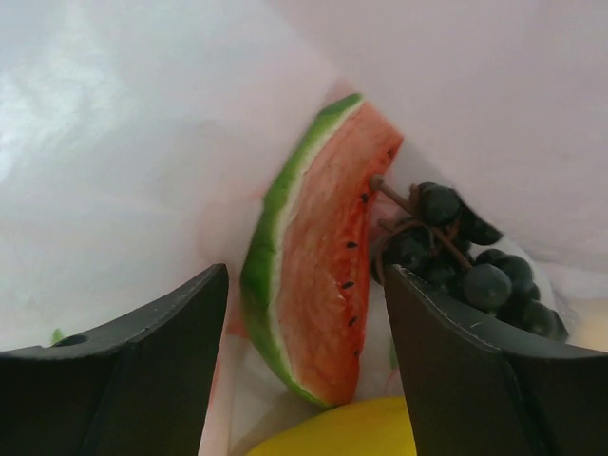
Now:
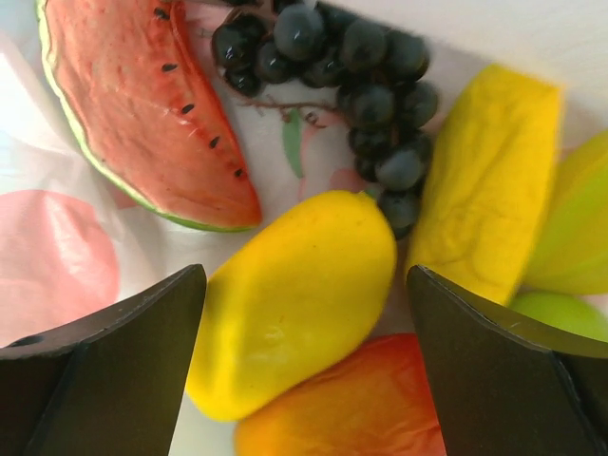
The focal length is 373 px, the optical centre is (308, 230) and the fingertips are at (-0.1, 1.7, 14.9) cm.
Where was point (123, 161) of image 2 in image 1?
[292, 326]
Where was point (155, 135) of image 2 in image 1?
[318, 303]
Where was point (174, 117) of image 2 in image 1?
[336, 290]
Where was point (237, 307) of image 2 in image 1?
out of view
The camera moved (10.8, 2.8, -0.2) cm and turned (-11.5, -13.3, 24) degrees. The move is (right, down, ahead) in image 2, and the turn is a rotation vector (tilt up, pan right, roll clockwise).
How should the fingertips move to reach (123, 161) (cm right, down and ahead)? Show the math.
Match in image 1: (292, 326)
Lens distortion: small
Without the rotation = (292, 326) rotated by (11.5, 13.3, -24) degrees = (402, 233)
Shift in x = 402 - 123 = 279 px
Pixels from centre = 402 - 308 = 94 px
Depth = (focal length · move right - pixels from centre · move ahead) / shift = (373 · 10.8 - 94 · (-0.2)) / 279 = (4028.4 - (-18.8)) / 279 = 4047.2 / 279 = 14.5 cm
Right of the camera = (x - centre x) · depth / focal length = (123 - 308) · 14.5 / 373 = -7.2 cm
Down from the camera = (y - centre y) · depth / focal length = (161 - 230) · 14.5 / 373 = -2.7 cm
Offset = (right, down, depth) - fingertips = (-7.2, -2.7, 14.5) - (-0.1, 1.7, 14.9) = (-7.1, -4.4, -0.4) cm
Would the fingertips close on that exact spot? no
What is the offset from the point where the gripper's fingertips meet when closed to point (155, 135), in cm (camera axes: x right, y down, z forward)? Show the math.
Match in image 1: (318, 303)
Lens distortion: small
Without the rotation = (318, 303) rotated by (11.5, 13.3, -24) degrees = (418, 202)
Shift in x = 418 - 155 = 263 px
Pixels from centre = 418 - 308 = 110 px
Depth = (focal length · move right - pixels from centre · move ahead) / shift = (373 · 10.8 - 110 · (-0.2)) / 263 = (4028.4 - (-22)) / 263 = 4050.4 / 263 = 15.4 cm
Right of the camera = (x - centre x) · depth / focal length = (155 - 308) · 15.4 / 373 = -6.3 cm
Down from the camera = (y - centre y) · depth / focal length = (135 - 230) · 15.4 / 373 = -3.9 cm
Offset = (right, down, depth) - fingertips = (-6.3, -3.9, 15.4) - (-0.1, 1.7, 14.9) = (-6.2, -5.6, 0.5) cm
Would the fingertips close on that exact spot? no
